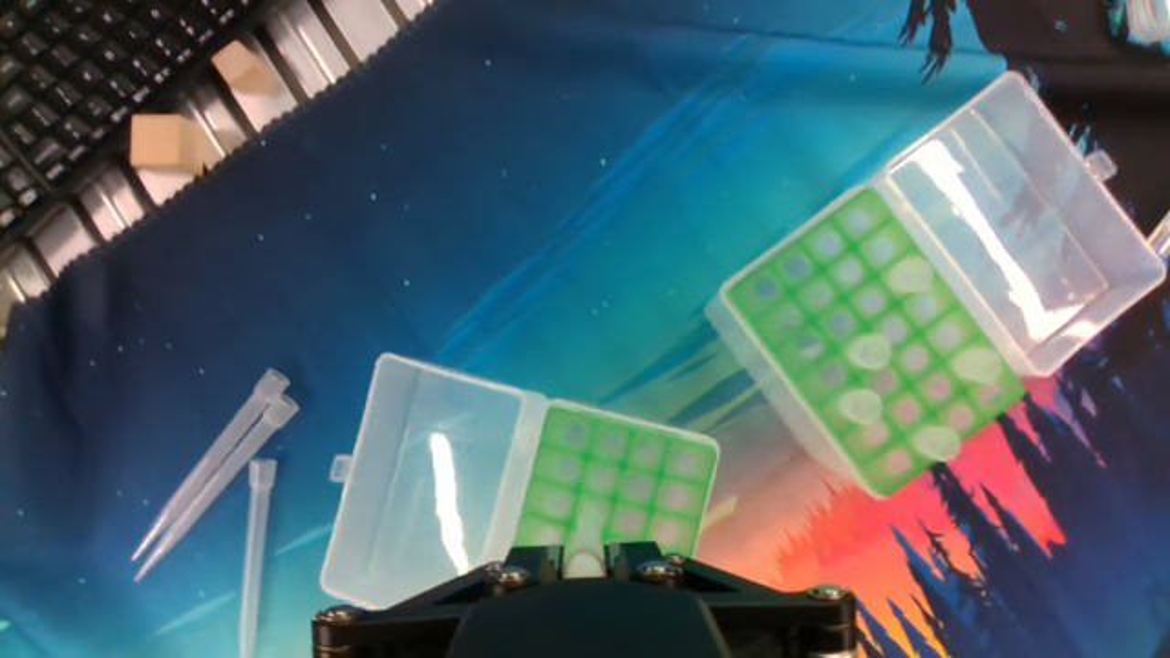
What's the minimum gripper opening that fits around the dotted-grid holder at [847, 307]? (in m) 0.085
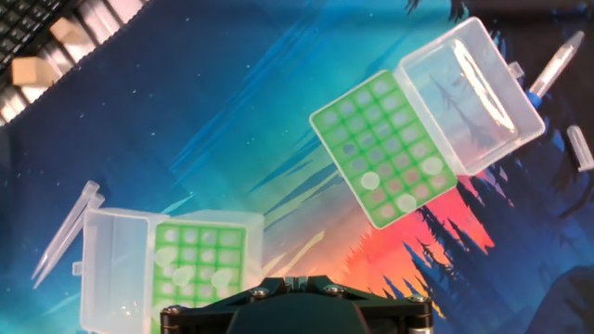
What's the minimum gripper opening that fits around the dotted-top box at [396, 173]? (in m) 0.084
